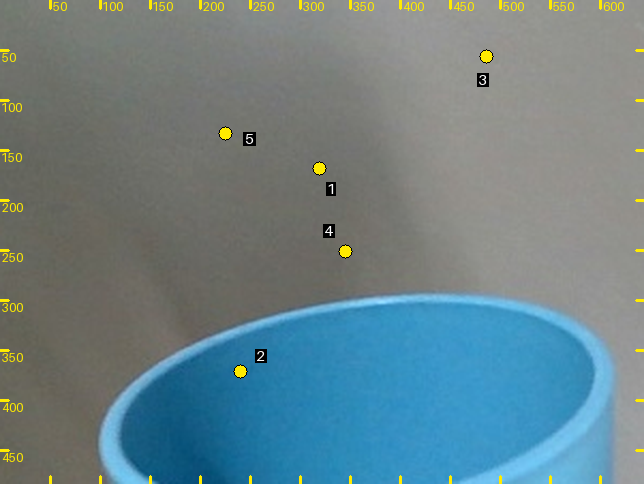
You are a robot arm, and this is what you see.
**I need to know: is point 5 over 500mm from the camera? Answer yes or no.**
No.

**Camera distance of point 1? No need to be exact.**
About 312mm from the camera.

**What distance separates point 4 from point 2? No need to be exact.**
157mm or so.

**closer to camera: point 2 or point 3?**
That's point 2.

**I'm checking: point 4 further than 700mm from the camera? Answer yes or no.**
No.

